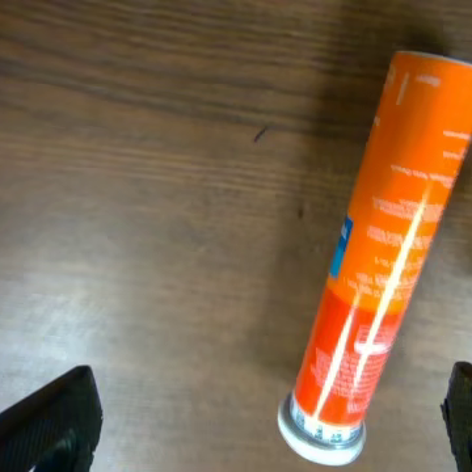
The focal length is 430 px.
How much do the fingers need to go left or right to get in line with the white cap @ [303, 445]? Give it in metres. Tell me briefly.
Roughly 0.010 meters to the right.
how far in front of the tool tip is the white cap @ [303, 445], along the approach
Give it in metres. Tell me briefly.
Something like 0.032 meters.
How far should the fingers shift up or down, in the wrist frame, to be in line with the white cap @ [303, 445]? Give it in metres. Tell me briefly.
Target offset 0.061 meters down.
